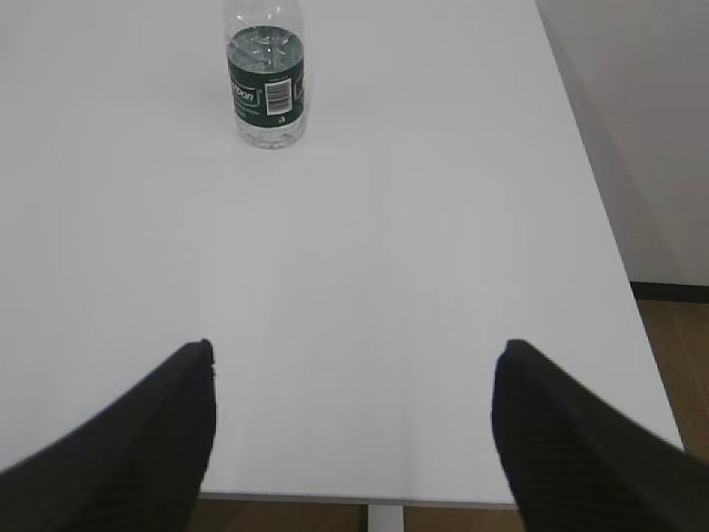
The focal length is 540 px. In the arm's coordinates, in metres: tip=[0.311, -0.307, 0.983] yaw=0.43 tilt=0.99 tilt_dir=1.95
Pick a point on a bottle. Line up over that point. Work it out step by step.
Bottle: pixel (261, 28)
Going straight down, the gripper lands at: (319, 501)
Offset right in the image ≈ -0.048 m
Offset up in the image ≈ 0.299 m
Image right, in the arm's axes = (cos(yaw), sin(yaw)) = (cos(0.43), sin(0.43)) = (0.909, 0.417)
Image up, in the arm's axes = (-sin(yaw), cos(yaw)) = (-0.417, 0.909)
Move = offset right × image right + offset up × image up = -0.048 × (0.909, 0.417) + 0.299 × (-0.417, 0.909) = (-0.168, 0.252) m
Goal = tip + move = (0.311, -0.307) + (-0.168, 0.252) = (0.143, -0.055) m
Length of the move = √((-0.168)² + 0.252²) = 0.303 m
Lined up already (within 0.02 m)? 0.303 ≥ 0.02, so no
